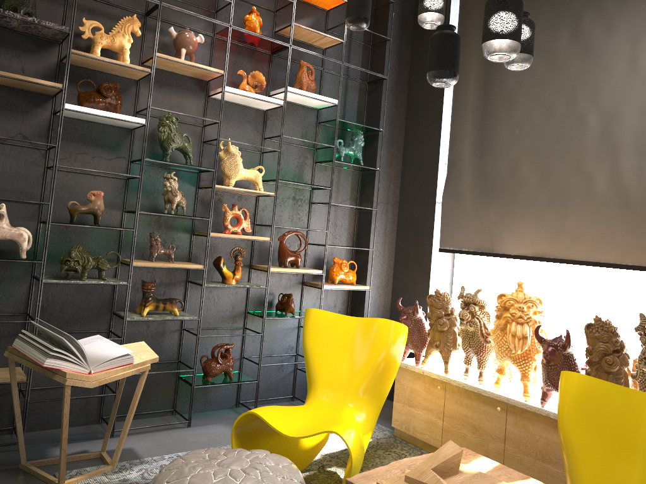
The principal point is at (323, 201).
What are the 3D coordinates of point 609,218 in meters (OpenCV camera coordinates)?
(1.76, 0.10, 3.42)

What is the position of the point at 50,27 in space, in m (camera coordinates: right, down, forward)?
(-1.56, -1.00, 3.21)

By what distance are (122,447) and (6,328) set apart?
1.03 metres

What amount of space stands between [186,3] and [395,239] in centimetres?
255

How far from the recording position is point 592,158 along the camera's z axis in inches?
140

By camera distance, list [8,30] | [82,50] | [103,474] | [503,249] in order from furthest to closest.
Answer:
[503,249] → [82,50] → [8,30] → [103,474]

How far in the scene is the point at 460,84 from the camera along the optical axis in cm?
453

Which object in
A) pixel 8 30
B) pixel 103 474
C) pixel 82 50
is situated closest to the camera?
pixel 103 474

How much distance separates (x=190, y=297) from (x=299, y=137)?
1.53m

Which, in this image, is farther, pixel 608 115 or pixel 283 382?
pixel 283 382

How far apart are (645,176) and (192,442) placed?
10.4 ft

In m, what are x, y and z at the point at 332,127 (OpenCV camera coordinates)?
(0.08, -0.63, 4.74)

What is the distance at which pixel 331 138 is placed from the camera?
15.5 ft

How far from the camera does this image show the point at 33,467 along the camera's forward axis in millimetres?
2863

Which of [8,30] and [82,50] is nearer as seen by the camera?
[8,30]

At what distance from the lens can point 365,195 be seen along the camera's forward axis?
15.9 feet

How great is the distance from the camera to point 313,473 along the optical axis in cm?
313

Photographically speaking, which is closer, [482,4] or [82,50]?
[82,50]

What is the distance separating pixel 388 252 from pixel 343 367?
175 centimetres

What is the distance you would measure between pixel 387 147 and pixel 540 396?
2396 millimetres

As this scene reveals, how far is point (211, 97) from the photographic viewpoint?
408 cm

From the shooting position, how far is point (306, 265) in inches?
180

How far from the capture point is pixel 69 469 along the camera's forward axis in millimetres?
2938
